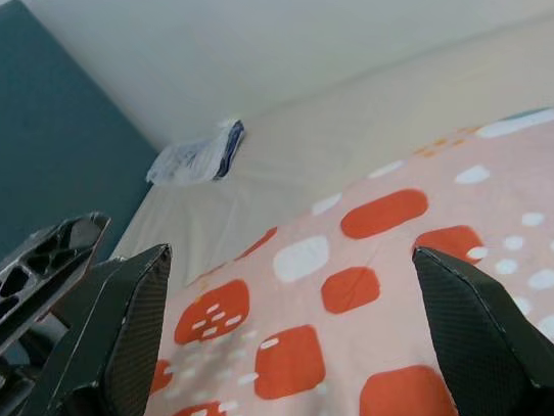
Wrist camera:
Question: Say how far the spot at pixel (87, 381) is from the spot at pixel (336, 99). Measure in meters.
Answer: 0.850 metres

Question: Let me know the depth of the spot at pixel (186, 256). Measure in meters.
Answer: 0.796 metres

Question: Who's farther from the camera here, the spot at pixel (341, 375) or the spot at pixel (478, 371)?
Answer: the spot at pixel (341, 375)

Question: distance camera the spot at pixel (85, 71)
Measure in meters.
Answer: 1.010 metres

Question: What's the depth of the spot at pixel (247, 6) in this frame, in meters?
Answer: 0.823 metres

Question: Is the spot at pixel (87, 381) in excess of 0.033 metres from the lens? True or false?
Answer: true

